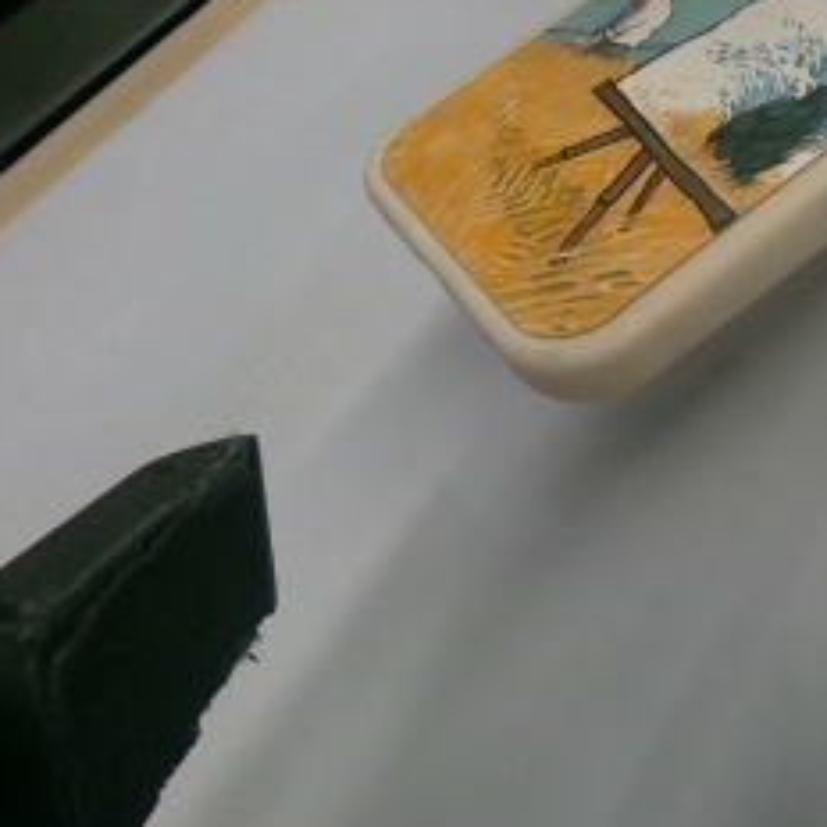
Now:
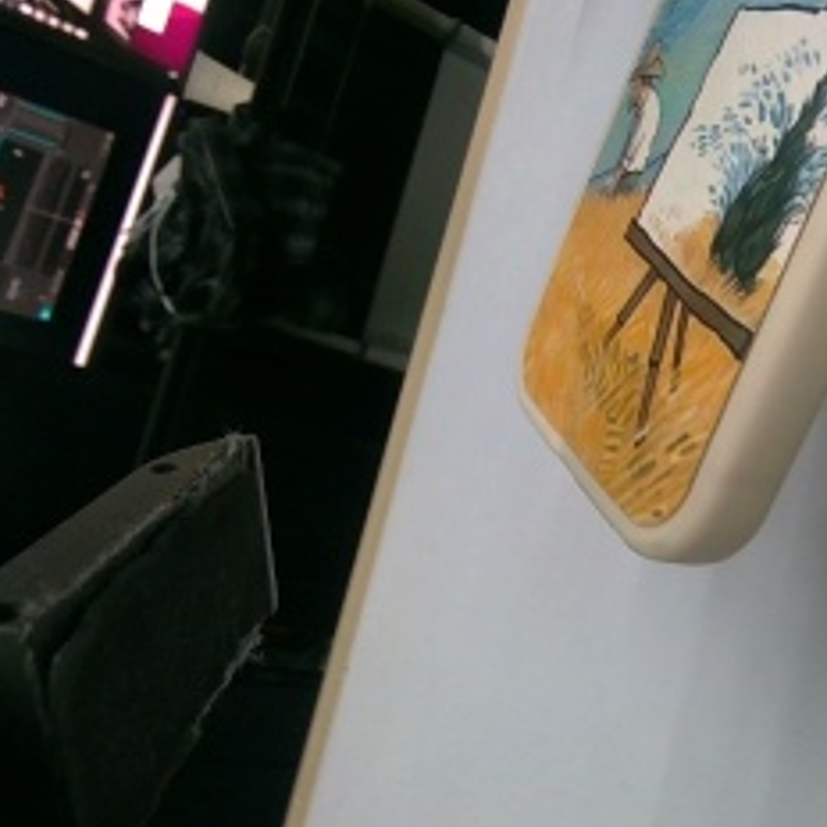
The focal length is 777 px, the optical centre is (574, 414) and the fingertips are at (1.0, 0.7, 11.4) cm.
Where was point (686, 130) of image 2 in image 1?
[703, 38]
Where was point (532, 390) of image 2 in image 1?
[394, 176]
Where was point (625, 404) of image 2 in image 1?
[548, 225]
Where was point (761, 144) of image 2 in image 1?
[791, 82]
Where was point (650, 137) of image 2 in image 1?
[652, 26]
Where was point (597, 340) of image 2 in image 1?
[522, 160]
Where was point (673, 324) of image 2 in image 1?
[641, 179]
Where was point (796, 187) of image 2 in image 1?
[820, 127]
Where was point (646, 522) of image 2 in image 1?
[540, 332]
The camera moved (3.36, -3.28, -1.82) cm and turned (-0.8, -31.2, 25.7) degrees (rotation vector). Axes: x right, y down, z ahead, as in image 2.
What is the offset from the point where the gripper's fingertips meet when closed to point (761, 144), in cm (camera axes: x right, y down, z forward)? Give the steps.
Same point in image 1: (791, 82)
Lens distortion: small
Corrected for the turn = (791, 82) rotated by (0.8, 31.2, -25.7) degrees = (1117, -229)
Parallax in y = -229 - 144 = -373 px
Pixels from centre = -229 - 414 = -643 px
Depth = (focal length × move down - pixels from centre × move ahead) / parallax = (777 × (-3.28) - (-643) × (-1.82)) / (-373) = (-2548.56 - 1170.26) / (-373) = -3718.82 / (-373) = 10.0 cm
Right of the camera = (x - centre x) × depth / focal length = (761 - 574) × 10.0 / 777 = 2.4 cm
Down from the camera = (y - centre y) × depth / focal length = (144 - 414) × 10.0 / 777 = -3.5 cm
From the fingertips = (right, down, depth) - fingertips = (2.4, -3.5, 10.0) - (1.0, 0.7, 11.4) = (1.4, -4.2, -1.4) cm
Between the fingers? no
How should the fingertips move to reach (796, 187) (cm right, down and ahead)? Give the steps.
Same point in image 1: (820, 127)
Lens distortion: small
Corrected for the turn = (820, 127) rotated by (0.8, 31.2, -25.7) degrees = (1191, -211)
Parallax in y = -211 - 187 = -398 px
Pixels from centre = -211 - 414 = -625 px
Depth = (focal length × move down - pixels from centre × move ahead) / parallax = (777 × (-3.28) - (-625) × (-1.82)) / (-398) = (-2548.56 - 1137.5) / (-398) = -3686.06 / (-398) = 9.3 cm
Right of the camera = (x - centre x) × depth / focal length = (796 - 574) × 9.3 / 777 = 2.7 cm
Down from the camera = (y - centre y) × depth / focal length = (187 - 414) × 9.3 / 777 = -2.7 cm
From the fingertips = (right, down, depth) - fingertips = (2.7, -2.7, 9.3) - (1.0, 0.7, 11.4) = (1.7, -3.4, -2.1) cm
Between the fingers? no
